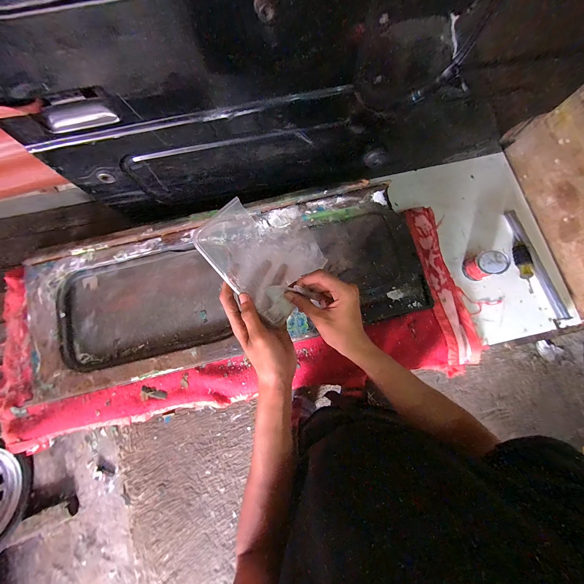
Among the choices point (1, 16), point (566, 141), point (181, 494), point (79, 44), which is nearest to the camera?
point (1, 16)

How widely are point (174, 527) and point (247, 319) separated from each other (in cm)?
142.1

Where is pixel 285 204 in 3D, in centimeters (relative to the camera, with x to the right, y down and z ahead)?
(-1.6, -23.8, 71.7)

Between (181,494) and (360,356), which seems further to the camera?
(181,494)

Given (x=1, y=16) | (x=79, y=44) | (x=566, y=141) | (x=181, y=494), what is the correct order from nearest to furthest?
(x=1, y=16)
(x=79, y=44)
(x=566, y=141)
(x=181, y=494)

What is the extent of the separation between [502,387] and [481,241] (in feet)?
3.011

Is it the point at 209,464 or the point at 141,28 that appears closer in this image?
the point at 141,28

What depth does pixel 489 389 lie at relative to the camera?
1.282 meters

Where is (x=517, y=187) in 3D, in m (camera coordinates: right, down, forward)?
(0.695, -0.320, 0.815)

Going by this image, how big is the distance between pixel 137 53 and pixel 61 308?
1.955 ft

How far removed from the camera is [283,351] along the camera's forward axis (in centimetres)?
33.0

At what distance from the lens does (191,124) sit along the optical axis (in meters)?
0.536

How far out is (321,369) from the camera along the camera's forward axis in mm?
706

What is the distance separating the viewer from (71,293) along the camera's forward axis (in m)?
0.683

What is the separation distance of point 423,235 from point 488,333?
1.043 ft

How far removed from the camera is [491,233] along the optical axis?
0.783 meters

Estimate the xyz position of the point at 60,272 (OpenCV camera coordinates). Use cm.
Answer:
(-60.1, -5.0, 68.6)

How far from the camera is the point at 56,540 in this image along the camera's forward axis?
1.271 metres

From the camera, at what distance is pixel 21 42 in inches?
14.15

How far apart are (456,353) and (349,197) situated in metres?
0.494

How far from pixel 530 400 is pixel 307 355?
1.268 metres

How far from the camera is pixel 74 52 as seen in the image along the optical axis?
0.389m

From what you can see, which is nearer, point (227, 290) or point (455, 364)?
point (227, 290)
